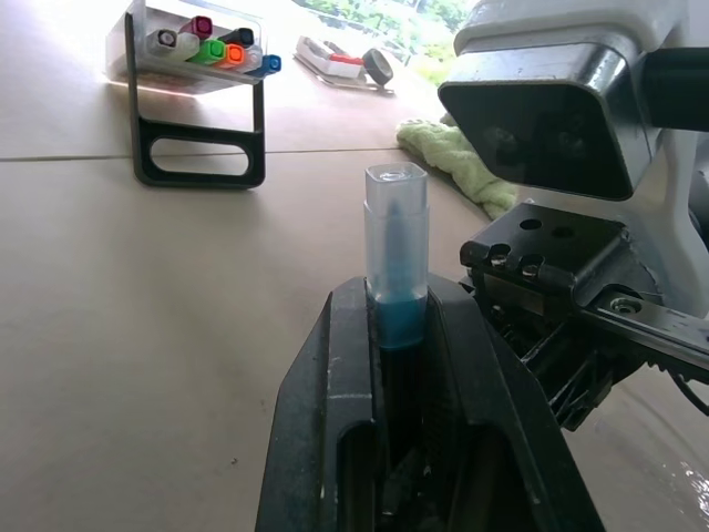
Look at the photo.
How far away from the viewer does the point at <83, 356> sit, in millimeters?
164
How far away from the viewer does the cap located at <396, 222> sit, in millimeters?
74
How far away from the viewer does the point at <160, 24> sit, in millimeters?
253
